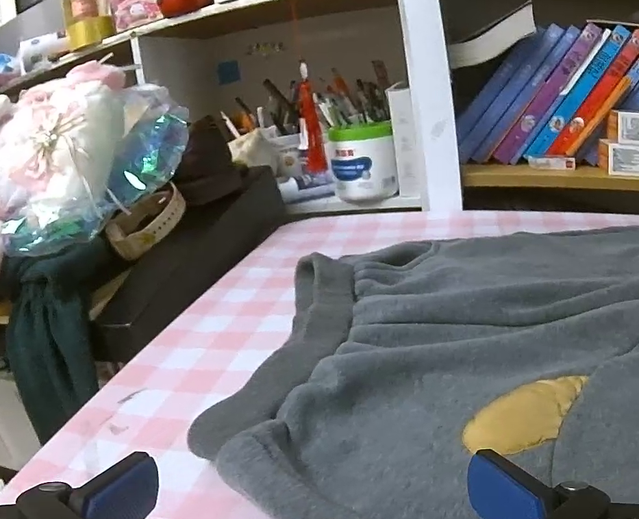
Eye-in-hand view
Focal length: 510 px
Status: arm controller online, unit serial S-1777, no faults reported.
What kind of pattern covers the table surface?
Pink and white checks
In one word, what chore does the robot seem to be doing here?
Folding
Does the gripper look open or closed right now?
The gripper looks open, with its two fingers spread well apart.
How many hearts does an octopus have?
Three hearts
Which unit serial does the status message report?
The reported unit serial is S-1777.
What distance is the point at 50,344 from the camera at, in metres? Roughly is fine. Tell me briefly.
I'd estimate 0.39 m.
